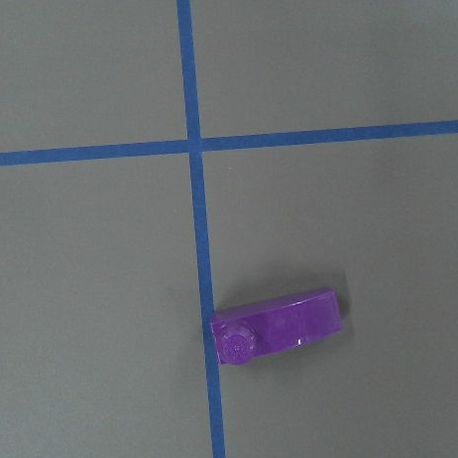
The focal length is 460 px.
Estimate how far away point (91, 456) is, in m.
0.357
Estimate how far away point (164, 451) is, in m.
0.358
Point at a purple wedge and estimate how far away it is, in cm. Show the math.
Position in the image: (277, 328)
Endpoints: (215, 341), (340, 312)
Apparent size = sqrt((340 - 215)^2 + (341 - 312)^2) = 128 px
True size ≈ 9.4 cm
Distance from the camera = focal length * true size / apparent size = 460 * 9.4 / 128 = 33.8 cm
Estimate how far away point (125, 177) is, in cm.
34.8
